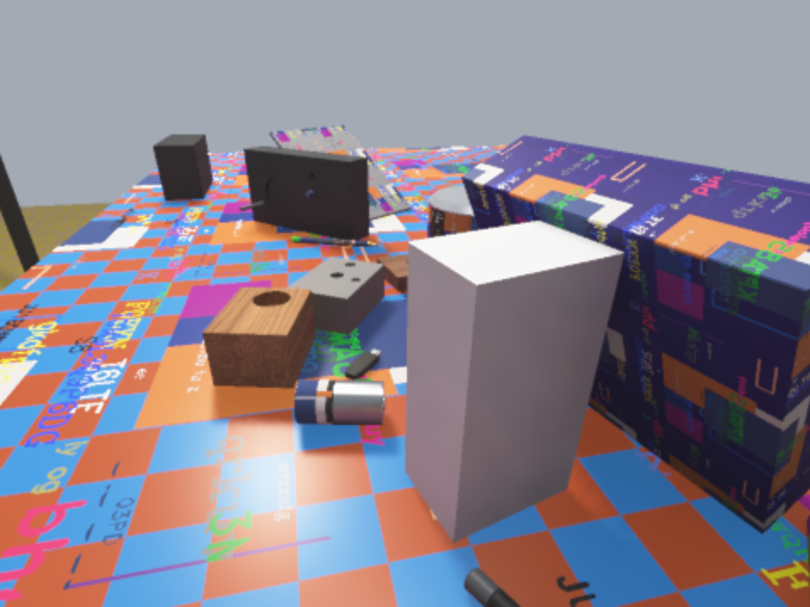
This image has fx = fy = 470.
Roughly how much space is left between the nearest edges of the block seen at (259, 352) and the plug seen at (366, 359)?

3.2 cm

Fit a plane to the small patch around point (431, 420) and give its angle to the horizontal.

90 degrees

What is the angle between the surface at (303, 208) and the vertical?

0 degrees

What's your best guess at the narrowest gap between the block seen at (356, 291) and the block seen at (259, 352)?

1.0 cm

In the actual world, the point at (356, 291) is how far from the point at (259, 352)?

10.2 cm

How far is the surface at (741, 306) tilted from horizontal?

64 degrees

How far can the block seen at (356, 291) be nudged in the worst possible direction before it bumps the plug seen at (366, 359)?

3.4 cm

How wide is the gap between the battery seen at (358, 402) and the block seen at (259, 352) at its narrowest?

2.1 cm

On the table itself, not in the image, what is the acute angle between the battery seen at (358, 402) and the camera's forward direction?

90 degrees

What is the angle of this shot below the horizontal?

26 degrees

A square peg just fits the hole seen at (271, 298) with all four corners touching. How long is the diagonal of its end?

2.7 cm

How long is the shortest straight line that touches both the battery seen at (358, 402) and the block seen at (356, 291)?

8.8 cm

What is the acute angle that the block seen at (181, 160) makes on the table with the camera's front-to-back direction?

14 degrees

